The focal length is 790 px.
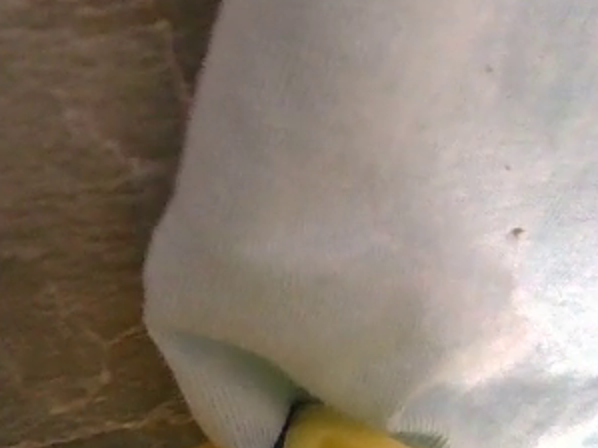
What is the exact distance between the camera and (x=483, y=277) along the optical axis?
87 millimetres

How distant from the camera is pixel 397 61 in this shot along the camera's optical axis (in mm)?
64

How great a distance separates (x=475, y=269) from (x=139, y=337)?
3.6 cm

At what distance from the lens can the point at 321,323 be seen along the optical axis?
0.255 ft

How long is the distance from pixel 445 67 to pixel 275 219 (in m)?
0.02

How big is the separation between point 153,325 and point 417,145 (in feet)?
0.10

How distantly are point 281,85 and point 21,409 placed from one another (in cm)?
4.4

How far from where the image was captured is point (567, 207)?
0.281 ft

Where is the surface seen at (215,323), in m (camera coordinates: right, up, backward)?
(-0.008, -0.009, -0.074)

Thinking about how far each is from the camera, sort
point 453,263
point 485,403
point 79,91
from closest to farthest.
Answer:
1. point 79,91
2. point 453,263
3. point 485,403

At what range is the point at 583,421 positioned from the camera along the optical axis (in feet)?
0.38

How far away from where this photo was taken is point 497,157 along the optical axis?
0.253 feet

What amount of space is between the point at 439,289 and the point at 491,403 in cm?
2.8

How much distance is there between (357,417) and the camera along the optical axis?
8.9cm

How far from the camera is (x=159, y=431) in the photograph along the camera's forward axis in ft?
0.30

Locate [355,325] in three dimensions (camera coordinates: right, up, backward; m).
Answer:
(0.006, -0.010, -0.080)

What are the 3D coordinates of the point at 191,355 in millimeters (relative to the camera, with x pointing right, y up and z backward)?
(-10, -12, -75)

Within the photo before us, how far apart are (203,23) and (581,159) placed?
1.72 inches

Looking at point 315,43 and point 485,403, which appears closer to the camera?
point 315,43

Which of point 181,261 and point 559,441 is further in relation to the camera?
point 559,441

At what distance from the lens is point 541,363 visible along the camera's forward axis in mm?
103

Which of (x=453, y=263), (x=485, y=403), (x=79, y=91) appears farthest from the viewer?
(x=485, y=403)

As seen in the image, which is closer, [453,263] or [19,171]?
[19,171]
